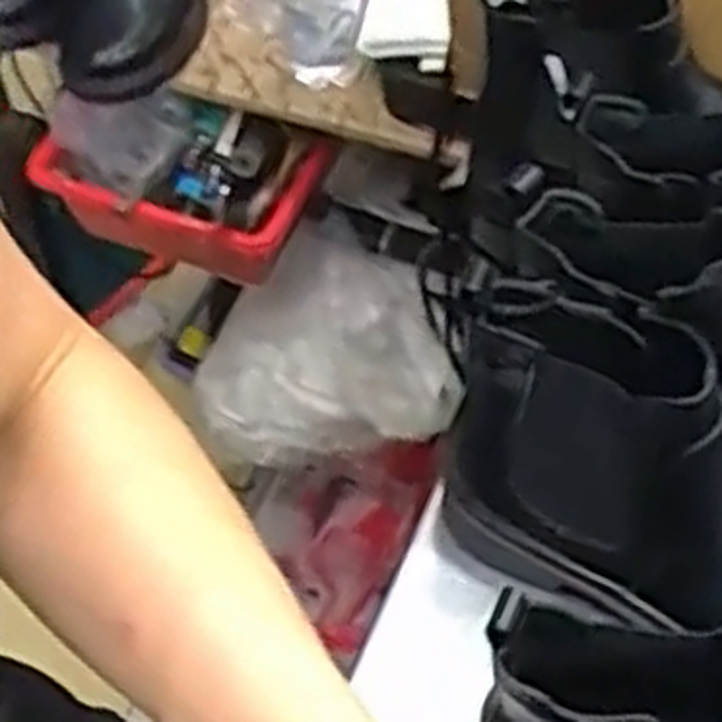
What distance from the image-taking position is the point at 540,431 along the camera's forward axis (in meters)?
0.596

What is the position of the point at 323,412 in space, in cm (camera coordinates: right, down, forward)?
(-3.3, 4.6, 116.0)

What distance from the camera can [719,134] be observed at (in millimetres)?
654

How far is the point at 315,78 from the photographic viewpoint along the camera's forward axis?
969 millimetres

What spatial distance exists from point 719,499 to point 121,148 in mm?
643

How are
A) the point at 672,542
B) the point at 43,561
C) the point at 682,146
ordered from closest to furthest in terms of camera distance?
the point at 43,561
the point at 672,542
the point at 682,146

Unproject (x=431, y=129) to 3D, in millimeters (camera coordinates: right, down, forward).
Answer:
(52, -169, 941)

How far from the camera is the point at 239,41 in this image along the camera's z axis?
101.9 centimetres

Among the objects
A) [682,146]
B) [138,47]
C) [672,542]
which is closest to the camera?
[672,542]

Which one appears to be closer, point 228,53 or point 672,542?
point 672,542

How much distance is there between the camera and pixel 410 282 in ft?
3.637

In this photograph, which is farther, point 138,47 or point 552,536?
point 138,47

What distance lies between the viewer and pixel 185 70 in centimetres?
101.3

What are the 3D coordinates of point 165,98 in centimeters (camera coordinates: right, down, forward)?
(-15.5, -21.0, 104.9)

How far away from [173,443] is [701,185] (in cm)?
33.4

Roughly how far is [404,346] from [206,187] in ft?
0.676

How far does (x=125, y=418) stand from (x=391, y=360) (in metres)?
0.718

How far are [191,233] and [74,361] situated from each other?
616 millimetres

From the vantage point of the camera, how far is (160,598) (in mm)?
376

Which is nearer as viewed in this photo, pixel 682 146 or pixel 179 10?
pixel 682 146

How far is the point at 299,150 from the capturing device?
1.018m

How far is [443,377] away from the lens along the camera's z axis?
108.7cm

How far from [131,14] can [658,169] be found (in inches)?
18.54
